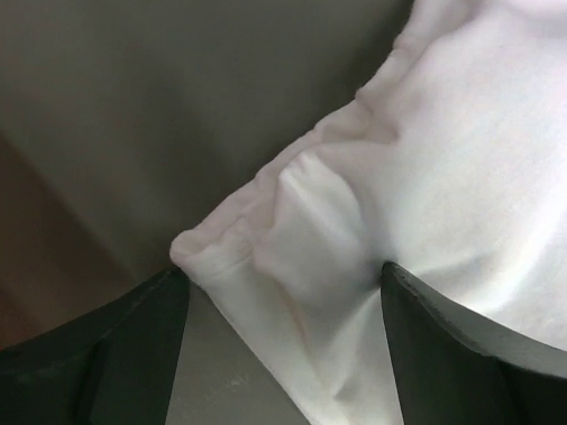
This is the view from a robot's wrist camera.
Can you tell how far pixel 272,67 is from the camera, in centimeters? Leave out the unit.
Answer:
13.7
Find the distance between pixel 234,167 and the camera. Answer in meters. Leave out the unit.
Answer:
0.142
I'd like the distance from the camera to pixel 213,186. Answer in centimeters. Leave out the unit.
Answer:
14.3
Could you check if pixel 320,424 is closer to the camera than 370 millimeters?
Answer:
Yep
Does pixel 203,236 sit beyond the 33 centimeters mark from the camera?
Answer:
Nope
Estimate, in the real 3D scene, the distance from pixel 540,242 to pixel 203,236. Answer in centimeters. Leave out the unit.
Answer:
10.7
